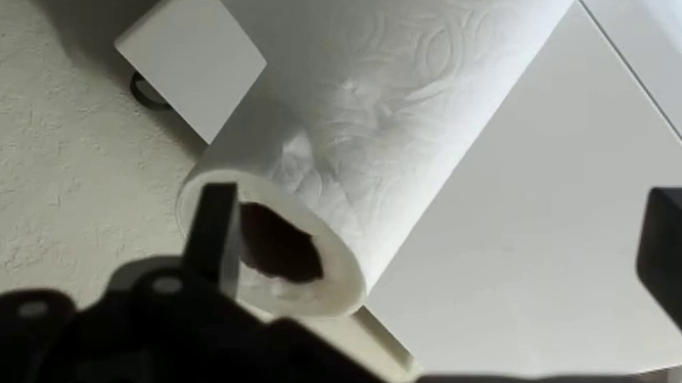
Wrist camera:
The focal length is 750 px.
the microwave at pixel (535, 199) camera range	61.4 cm
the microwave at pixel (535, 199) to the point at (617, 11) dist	17.3 cm
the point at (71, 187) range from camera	65.7 cm
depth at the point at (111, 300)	11.8 cm
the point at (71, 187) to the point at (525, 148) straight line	38.9 cm
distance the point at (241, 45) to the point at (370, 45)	31.1 cm
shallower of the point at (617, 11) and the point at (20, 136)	the point at (617, 11)
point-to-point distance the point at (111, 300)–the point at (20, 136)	58.0 cm
